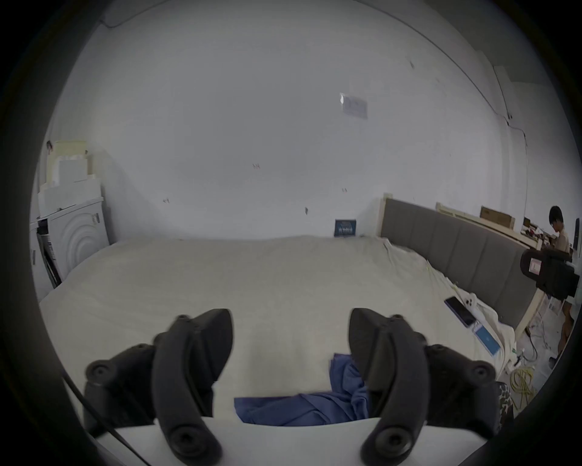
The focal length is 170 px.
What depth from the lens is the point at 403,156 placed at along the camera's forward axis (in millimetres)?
1148

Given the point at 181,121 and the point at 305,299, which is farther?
the point at 181,121

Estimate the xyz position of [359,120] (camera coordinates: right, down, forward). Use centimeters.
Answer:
(49.8, -82.6, 101.2)

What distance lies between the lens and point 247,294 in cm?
55.4

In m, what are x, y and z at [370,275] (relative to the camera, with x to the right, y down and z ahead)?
(0.343, 0.185, 0.686)

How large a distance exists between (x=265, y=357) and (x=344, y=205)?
109.5 centimetres

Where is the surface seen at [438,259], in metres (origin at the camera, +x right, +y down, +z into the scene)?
(0.749, 0.131, 0.662)

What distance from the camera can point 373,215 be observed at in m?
1.26

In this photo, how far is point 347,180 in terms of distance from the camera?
3.764 ft

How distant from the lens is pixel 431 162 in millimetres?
1199

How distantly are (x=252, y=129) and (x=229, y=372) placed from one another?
3.840 feet

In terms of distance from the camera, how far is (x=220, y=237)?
1113mm

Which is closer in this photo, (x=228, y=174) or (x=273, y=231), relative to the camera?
(x=228, y=174)

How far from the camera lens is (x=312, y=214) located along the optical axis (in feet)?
3.87

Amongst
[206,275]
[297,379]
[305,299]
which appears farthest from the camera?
[206,275]

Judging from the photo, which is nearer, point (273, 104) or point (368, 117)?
point (273, 104)

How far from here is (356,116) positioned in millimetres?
1000

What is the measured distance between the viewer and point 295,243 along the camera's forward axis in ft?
3.42

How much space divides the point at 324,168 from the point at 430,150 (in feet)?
3.80

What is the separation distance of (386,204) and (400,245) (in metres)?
0.34

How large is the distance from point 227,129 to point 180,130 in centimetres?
33.5

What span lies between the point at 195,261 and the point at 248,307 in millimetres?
421

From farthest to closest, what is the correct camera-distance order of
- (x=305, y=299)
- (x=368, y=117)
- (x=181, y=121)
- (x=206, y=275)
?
(x=368, y=117)
(x=181, y=121)
(x=206, y=275)
(x=305, y=299)
